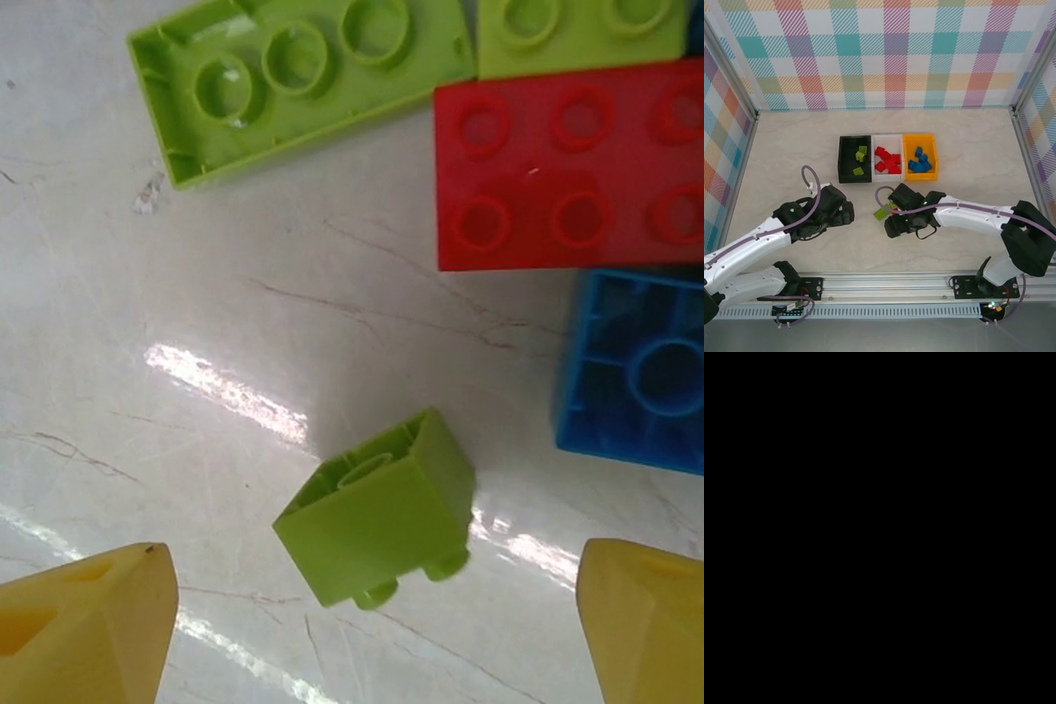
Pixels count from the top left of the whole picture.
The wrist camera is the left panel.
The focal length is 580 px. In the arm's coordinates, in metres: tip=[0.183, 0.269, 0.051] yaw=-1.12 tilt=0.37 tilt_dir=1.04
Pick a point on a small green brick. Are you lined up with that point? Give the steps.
Small green brick: at (376, 508)
Going straight down, the gripper lands at: (386, 542)
Gap right in the image ≈ -0.002 m
Gap up in the image ≈ 0.007 m
Image right, in the arm's axes = (cos(yaw), sin(yaw)) = (cos(-1.12), sin(-1.12)) = (0.436, -0.900)
Image up, in the arm's axes = (-sin(yaw), cos(yaw)) = (0.900, 0.436)
Move = gap right × image right + gap up × image up = -0.002 × (0.436, -0.900) + 0.007 × (0.900, 0.436) = (0.005, 0.005) m
New position = tip + move = (0.183, 0.269) + (0.005, 0.005) = (0.188, 0.274) m
Length of the move = √(0.005² + 0.005²) = 0.007 m
Lined up (within 0.02 m)? 0.007 < 0.02, so yes
